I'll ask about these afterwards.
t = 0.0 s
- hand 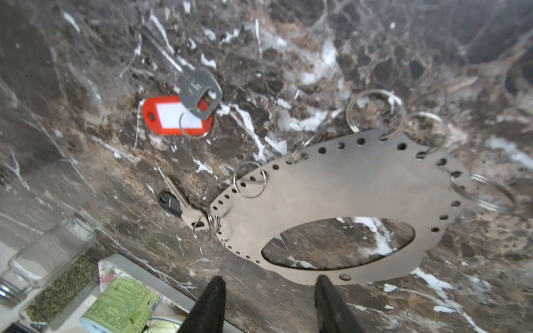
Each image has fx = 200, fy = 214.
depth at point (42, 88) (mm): 158
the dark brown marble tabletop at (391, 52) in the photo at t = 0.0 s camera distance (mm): 83
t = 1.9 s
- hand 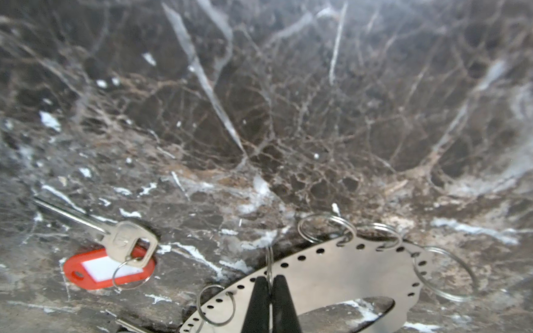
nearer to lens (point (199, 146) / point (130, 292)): point (199, 146)
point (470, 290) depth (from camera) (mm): 113
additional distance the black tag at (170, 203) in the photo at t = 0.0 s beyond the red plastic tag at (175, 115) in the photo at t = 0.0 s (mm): 55
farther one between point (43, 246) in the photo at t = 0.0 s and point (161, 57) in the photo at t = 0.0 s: point (43, 246) in the photo at t = 0.0 s
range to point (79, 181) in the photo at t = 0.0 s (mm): 212
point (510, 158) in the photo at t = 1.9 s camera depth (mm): 74
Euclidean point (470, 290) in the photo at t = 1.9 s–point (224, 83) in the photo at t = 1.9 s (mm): 166
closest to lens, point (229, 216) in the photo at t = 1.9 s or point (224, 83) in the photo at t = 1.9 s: point (224, 83) in the photo at t = 1.9 s
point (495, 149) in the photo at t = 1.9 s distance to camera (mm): 72
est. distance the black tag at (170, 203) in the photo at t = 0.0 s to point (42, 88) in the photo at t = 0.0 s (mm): 123
